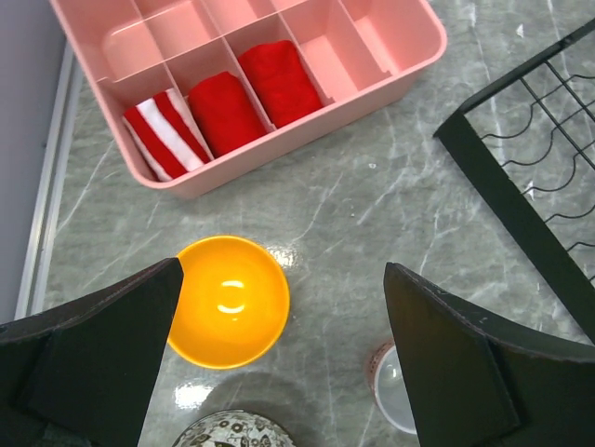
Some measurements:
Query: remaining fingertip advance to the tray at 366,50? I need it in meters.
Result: 0.274 m
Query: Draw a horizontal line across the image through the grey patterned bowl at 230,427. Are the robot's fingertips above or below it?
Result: above
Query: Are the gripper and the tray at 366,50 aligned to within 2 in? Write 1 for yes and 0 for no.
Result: 0
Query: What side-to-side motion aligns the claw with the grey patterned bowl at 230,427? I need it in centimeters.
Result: left: 5.4 cm
